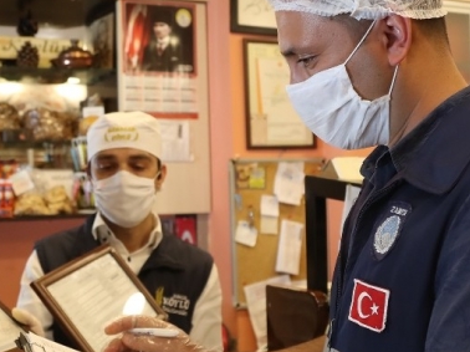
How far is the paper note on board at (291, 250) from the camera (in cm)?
388.1
